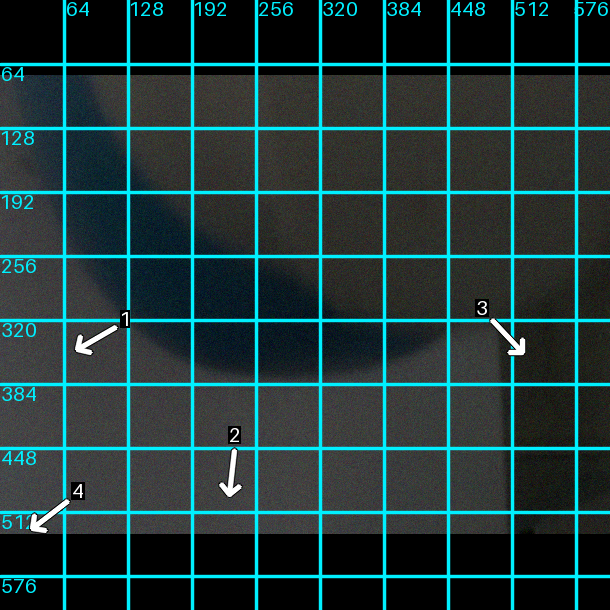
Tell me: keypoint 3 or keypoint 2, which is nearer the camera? Keypoint 2, I think.
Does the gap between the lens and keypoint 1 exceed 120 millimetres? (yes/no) yes
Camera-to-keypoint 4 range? Maybe 297 millimetres.
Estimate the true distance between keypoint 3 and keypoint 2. Best guess: 202 millimetres.
